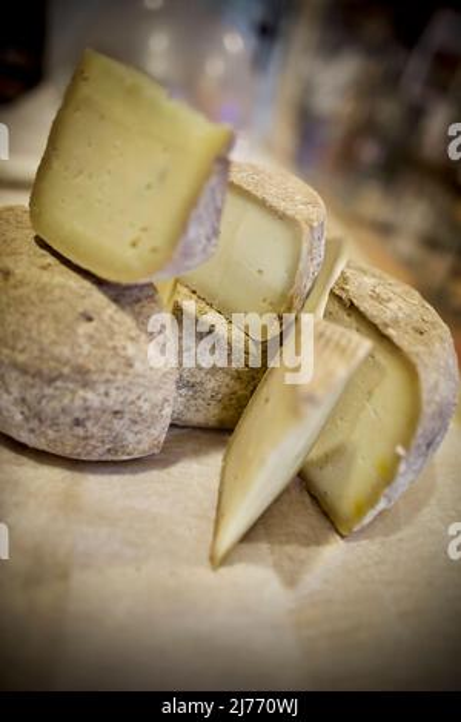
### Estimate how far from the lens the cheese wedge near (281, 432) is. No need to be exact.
28 centimetres

